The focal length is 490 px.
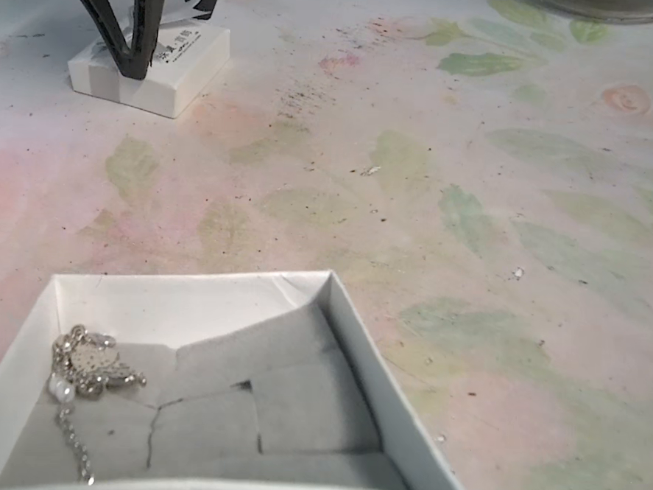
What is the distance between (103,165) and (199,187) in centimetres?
5.3

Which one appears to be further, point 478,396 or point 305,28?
point 305,28

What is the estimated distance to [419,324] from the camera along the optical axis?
205 millimetres

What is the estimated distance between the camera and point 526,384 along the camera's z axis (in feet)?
0.643

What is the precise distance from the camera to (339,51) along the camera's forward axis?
0.338 meters

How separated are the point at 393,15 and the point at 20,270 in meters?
0.304

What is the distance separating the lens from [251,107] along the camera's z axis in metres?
0.285

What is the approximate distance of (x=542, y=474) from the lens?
6.90 inches

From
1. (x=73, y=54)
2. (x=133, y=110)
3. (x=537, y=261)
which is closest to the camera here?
(x=537, y=261)

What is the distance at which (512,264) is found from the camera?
0.234 meters

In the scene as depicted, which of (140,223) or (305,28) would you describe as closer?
(140,223)

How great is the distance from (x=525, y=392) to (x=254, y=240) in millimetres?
111

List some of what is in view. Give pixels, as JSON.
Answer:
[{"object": "silver necklace", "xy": [91, 370]}]

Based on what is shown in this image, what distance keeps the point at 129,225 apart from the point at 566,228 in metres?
0.192

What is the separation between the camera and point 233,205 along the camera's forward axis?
9.07 inches

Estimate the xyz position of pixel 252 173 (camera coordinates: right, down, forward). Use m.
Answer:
(-0.039, -0.033, 0.248)

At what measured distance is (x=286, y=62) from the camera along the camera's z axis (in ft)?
1.057

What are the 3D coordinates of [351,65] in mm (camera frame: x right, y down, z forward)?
(11, -103, 326)
